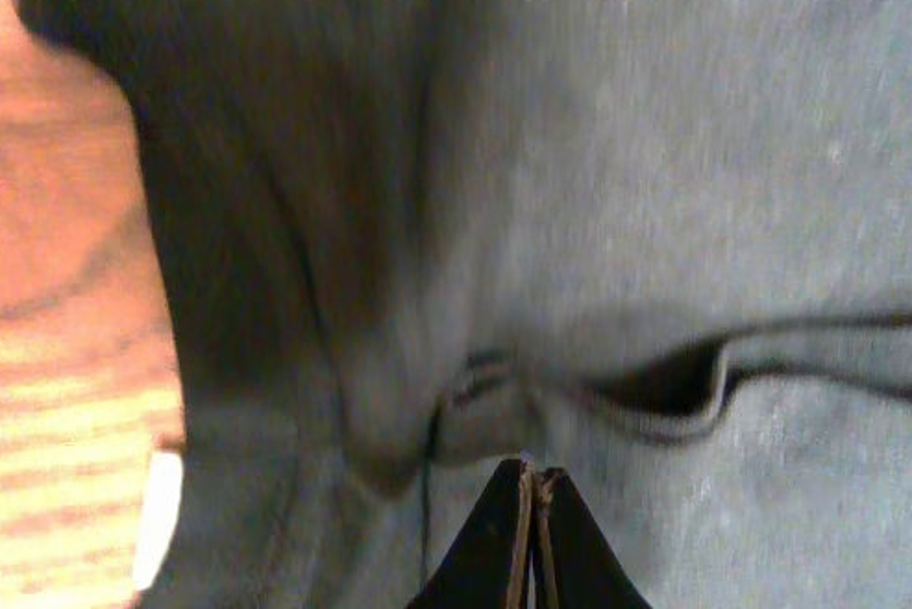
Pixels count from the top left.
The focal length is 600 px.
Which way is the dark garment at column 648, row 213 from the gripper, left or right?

The dark garment at column 648, row 213? right.

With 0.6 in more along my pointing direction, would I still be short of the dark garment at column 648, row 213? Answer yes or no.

Yes

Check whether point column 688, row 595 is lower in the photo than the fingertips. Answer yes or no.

Yes.

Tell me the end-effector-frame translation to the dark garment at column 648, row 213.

You'd move 0.8 in right, 1.4 in up and 1.1 in forward.

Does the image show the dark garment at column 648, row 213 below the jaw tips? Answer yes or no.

No.

